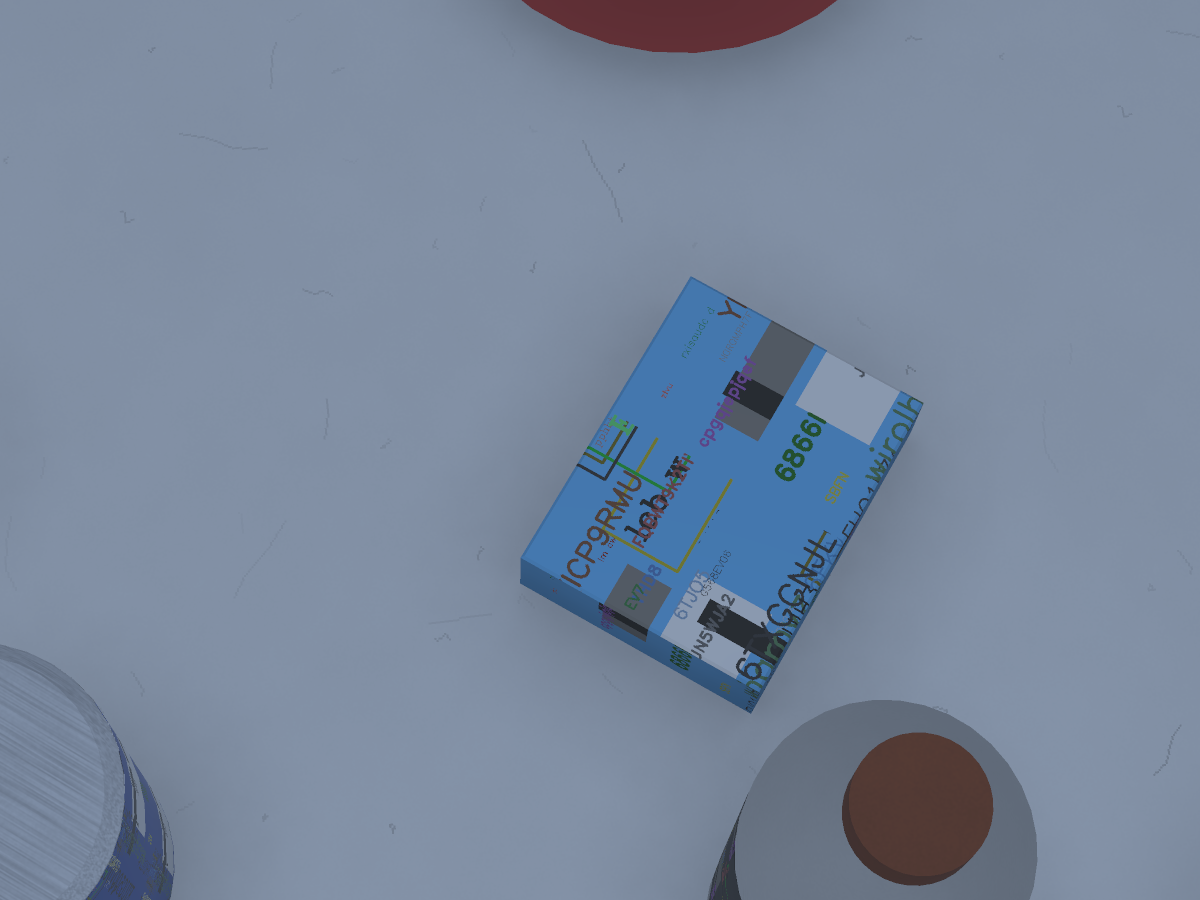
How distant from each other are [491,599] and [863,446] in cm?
10.9

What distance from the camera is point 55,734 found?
0.66 m

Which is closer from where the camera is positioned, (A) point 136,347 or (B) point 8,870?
(B) point 8,870

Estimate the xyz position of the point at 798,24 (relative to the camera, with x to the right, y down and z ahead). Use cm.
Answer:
(5.7, -12.2, 81.8)

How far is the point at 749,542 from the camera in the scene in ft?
2.49

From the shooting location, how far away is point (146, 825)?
69.5 cm

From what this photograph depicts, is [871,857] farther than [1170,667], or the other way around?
[1170,667]

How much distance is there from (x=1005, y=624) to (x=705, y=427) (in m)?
0.10

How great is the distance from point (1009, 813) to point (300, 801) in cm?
21.5

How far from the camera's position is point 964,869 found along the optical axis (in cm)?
61.1

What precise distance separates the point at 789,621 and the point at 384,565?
0.11 meters

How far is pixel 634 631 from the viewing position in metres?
0.76

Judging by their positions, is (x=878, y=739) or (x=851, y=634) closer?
(x=878, y=739)

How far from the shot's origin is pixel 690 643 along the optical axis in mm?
749

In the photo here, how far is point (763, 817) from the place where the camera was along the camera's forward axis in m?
0.64

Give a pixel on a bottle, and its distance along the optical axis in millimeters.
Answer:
(881,814), 590 millimeters

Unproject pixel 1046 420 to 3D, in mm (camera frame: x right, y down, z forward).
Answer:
(125, -8, 801)

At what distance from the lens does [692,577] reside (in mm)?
755
